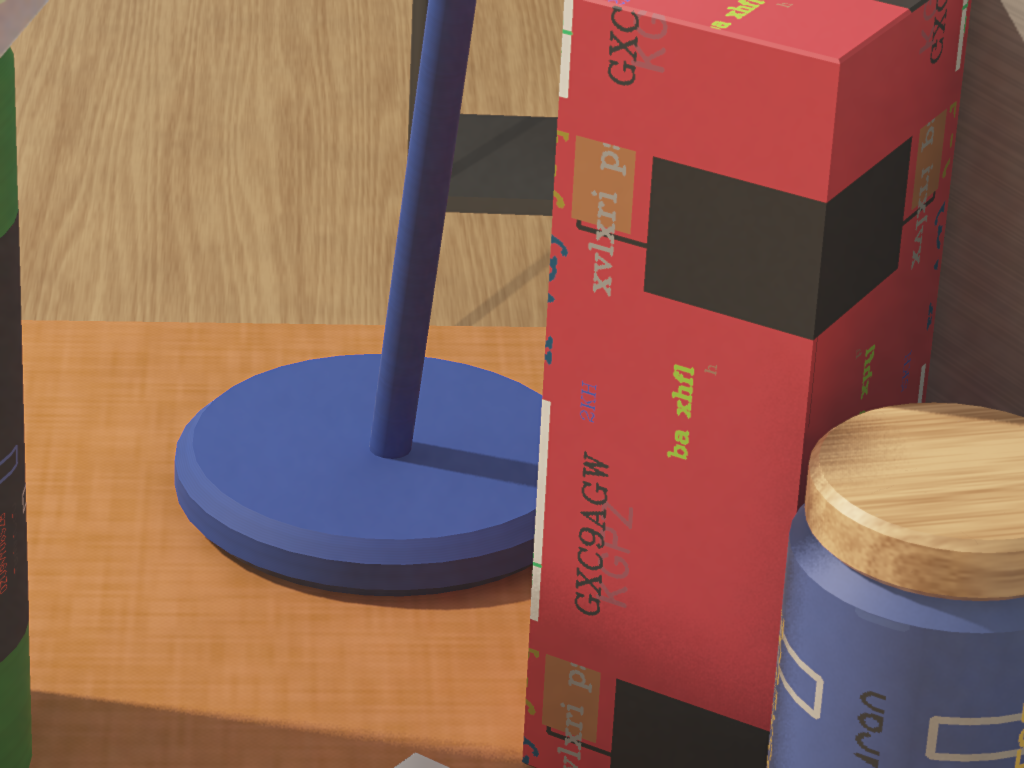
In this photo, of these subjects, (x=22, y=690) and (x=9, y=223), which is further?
(x=22, y=690)

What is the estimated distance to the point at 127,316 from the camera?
295.9 centimetres

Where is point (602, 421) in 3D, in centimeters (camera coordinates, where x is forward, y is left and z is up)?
(78.9, -2.1, -0.9)

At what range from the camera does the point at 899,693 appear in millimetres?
718

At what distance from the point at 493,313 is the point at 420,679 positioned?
212.5 cm

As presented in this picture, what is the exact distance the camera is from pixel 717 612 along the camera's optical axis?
794 millimetres

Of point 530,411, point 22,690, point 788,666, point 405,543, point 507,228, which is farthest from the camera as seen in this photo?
point 507,228

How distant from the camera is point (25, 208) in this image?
10.337 ft

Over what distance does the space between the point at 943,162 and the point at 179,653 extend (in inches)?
9.60

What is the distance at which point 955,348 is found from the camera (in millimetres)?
818

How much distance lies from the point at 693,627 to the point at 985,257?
113mm

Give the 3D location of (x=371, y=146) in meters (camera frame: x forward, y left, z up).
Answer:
(3.317, 0.139, 0.235)

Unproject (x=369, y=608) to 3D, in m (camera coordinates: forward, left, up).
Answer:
(0.908, 0.039, -0.061)

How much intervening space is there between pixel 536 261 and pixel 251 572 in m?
2.184

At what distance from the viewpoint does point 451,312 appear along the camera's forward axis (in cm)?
299.5

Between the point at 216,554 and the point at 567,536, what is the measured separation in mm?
155

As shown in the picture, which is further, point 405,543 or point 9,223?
point 405,543

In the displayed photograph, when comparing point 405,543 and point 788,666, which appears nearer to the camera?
point 788,666

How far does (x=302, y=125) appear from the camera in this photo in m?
3.355

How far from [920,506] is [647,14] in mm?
125

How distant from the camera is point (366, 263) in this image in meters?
3.078

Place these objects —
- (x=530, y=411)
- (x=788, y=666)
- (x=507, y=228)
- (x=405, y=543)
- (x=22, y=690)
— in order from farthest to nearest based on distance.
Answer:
1. (x=507, y=228)
2. (x=530, y=411)
3. (x=405, y=543)
4. (x=22, y=690)
5. (x=788, y=666)

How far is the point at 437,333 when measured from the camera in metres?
1.057
